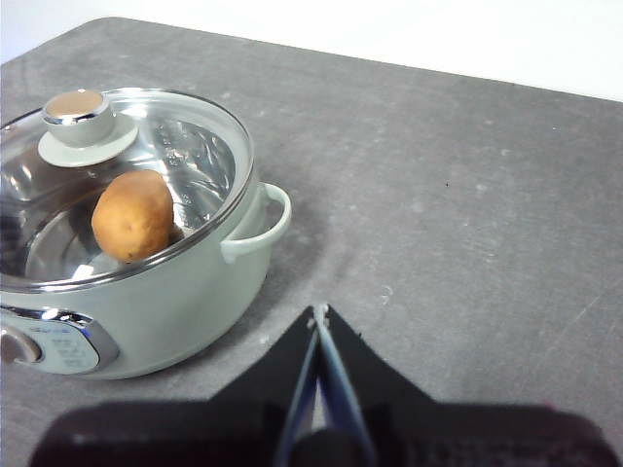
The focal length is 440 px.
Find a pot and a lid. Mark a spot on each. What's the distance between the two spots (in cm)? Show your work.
Pot: pixel (88, 315), depth ≈ 28.1 cm
Lid: pixel (189, 140), depth ≈ 42.1 cm
Difference across the image ≈ 14.3 cm
Depth difference = 42.1 - 28.1 = 14.0 cm
Distance = sqrt(difference across the image^2 + depth difference^2) = sqrt(14.3^2 + 14.0^2) = 20.0 cm
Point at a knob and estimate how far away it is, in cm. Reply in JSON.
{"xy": [18, 345], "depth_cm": 29.0}
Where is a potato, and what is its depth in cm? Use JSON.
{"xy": [132, 214], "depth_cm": 36.1}
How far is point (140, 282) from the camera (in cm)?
28.1
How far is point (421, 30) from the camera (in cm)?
71.1
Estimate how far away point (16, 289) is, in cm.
26.7
